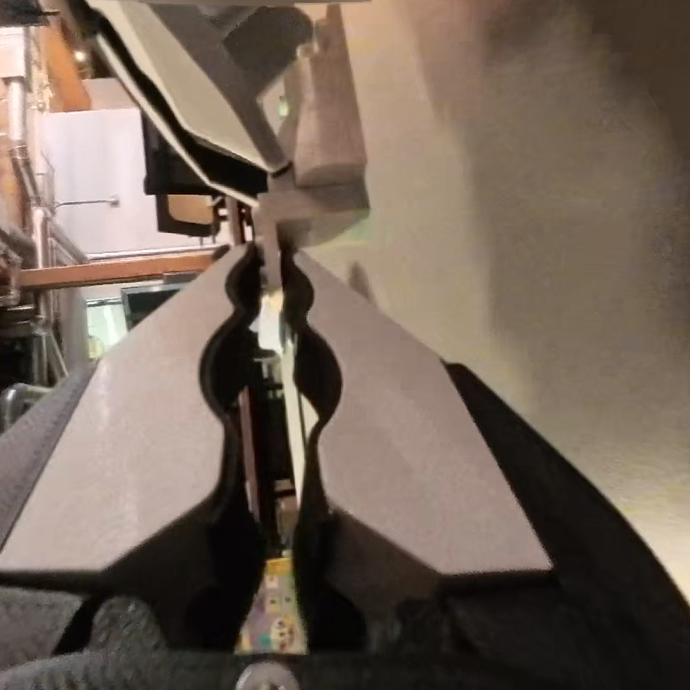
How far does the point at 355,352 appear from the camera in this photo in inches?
3.92

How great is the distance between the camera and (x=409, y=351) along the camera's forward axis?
10.1 cm

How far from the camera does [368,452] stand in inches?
3.21

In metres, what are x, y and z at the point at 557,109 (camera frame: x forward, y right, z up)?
(0.112, 0.039, 0.046)

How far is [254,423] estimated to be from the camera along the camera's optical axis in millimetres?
2469

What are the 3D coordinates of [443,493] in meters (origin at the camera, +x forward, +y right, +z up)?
(0.077, 0.012, -0.019)

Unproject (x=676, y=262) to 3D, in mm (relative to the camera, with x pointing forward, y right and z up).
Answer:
(90, 48, 13)

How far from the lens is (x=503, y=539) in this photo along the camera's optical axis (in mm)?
73

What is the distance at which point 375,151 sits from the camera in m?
0.226

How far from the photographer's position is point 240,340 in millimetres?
102

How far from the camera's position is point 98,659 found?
2.05 inches

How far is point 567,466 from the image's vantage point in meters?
0.083
